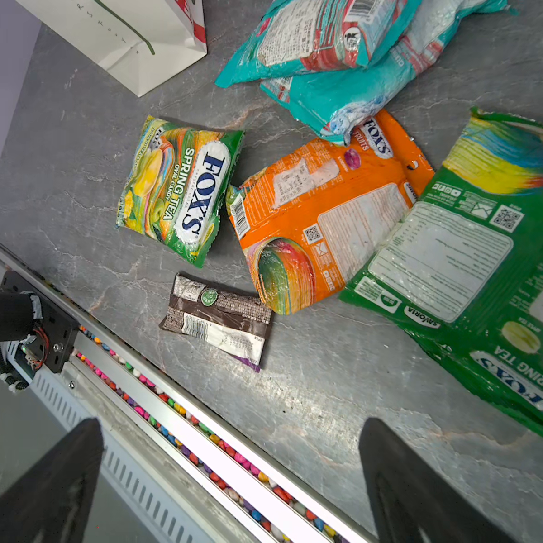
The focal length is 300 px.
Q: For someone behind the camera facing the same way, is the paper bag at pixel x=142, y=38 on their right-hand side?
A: No
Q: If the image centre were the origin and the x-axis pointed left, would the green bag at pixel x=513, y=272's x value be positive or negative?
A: Negative
